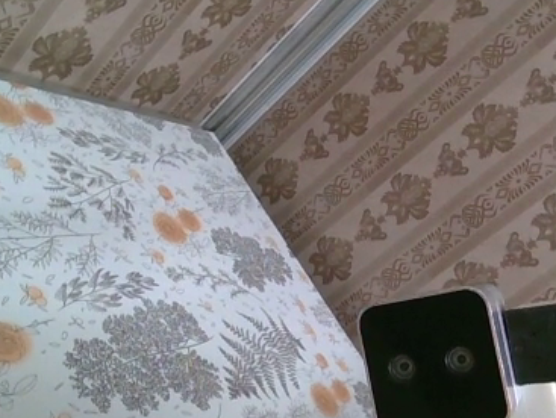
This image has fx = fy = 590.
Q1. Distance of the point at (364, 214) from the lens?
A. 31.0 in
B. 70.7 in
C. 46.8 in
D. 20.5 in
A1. A. 31.0 in

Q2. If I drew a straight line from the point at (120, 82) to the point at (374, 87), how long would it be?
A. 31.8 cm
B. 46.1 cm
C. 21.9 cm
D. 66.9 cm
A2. A. 31.8 cm

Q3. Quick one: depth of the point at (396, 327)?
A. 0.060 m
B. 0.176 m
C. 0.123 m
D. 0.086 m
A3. B. 0.176 m

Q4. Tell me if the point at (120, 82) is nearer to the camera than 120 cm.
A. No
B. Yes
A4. B. Yes

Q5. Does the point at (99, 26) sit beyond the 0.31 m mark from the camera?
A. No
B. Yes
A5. B. Yes

